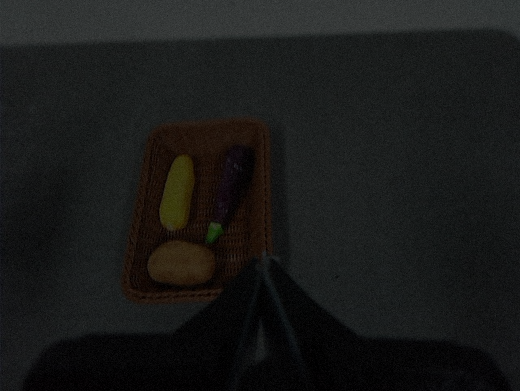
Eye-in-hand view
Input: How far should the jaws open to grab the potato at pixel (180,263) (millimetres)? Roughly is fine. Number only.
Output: 57
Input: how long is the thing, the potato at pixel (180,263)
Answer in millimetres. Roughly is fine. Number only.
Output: 85
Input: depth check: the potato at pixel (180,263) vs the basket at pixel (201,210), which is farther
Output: basket
